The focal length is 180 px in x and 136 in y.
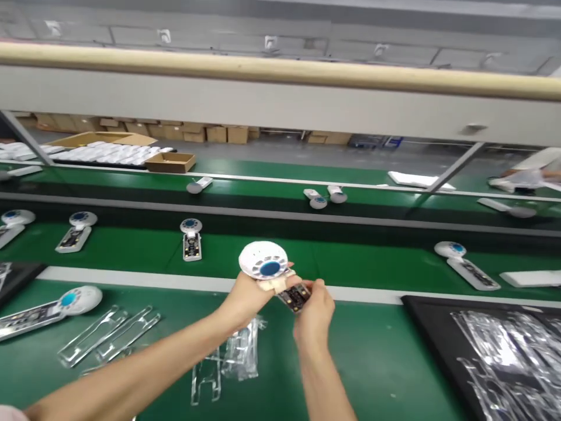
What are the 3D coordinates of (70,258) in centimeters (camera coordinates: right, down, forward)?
(-57.8, 17.7, 42.5)

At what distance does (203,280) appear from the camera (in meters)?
0.480

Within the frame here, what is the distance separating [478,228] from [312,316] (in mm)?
734

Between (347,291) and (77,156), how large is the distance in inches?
58.42

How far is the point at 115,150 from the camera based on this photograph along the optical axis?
38.93 inches

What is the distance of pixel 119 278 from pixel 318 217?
23.44 inches

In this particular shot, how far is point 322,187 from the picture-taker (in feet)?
3.055

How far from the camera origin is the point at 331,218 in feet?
2.080

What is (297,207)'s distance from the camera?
34.39 inches

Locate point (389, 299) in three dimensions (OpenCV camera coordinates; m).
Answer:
(0.255, 0.281, 0.485)

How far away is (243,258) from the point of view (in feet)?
0.769

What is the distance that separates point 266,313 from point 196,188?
644mm

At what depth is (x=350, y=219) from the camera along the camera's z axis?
0.646 meters

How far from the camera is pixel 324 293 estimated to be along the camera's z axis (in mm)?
302

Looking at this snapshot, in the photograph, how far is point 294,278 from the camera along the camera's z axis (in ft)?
0.821

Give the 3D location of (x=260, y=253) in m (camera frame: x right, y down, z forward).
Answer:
(-0.025, 0.071, 0.229)
